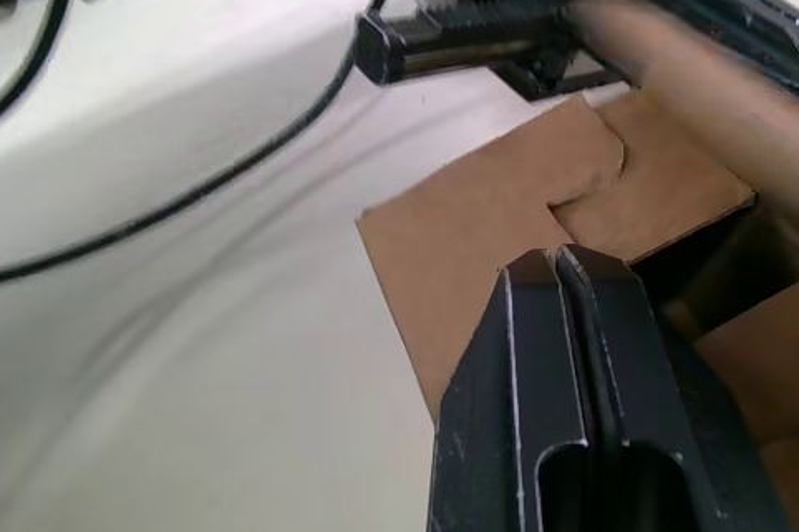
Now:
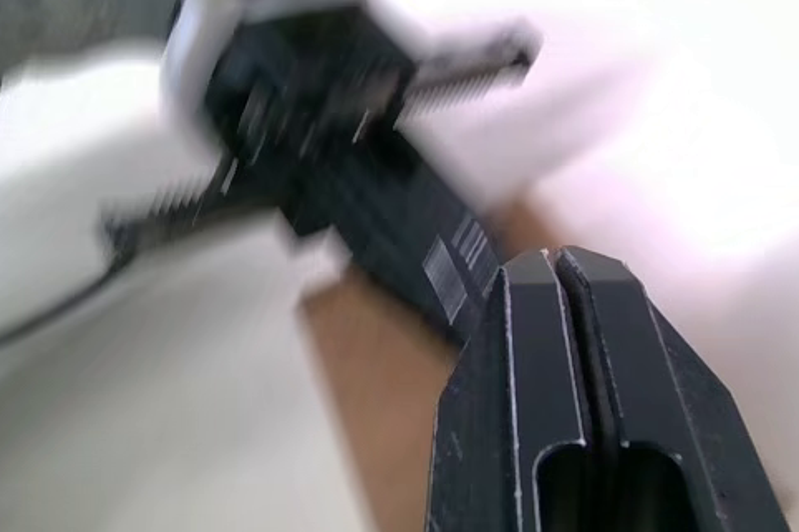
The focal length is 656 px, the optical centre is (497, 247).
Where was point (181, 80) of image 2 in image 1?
moved
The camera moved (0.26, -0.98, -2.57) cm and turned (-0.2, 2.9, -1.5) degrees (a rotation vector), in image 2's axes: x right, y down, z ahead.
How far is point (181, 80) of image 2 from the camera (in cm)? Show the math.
Same point in image 1: it moved, so can't triangulate
Estimated depth ≈ 15.8 cm
